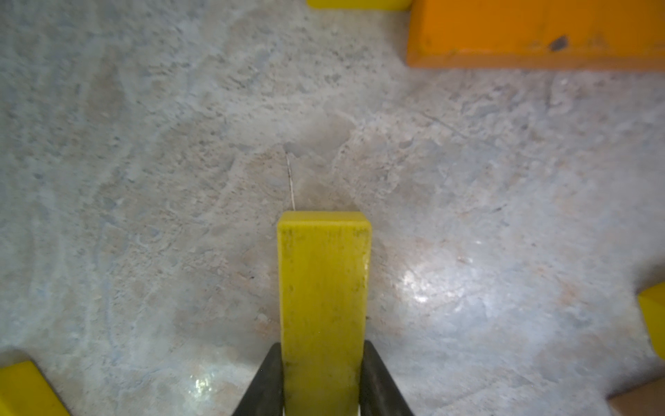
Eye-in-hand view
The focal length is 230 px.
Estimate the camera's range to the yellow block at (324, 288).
approximately 7.2 centimetres

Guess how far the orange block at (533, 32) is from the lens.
approximately 5.5 centimetres

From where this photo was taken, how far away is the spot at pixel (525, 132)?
approximately 7.0 centimetres

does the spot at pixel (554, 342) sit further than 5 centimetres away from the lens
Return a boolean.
true

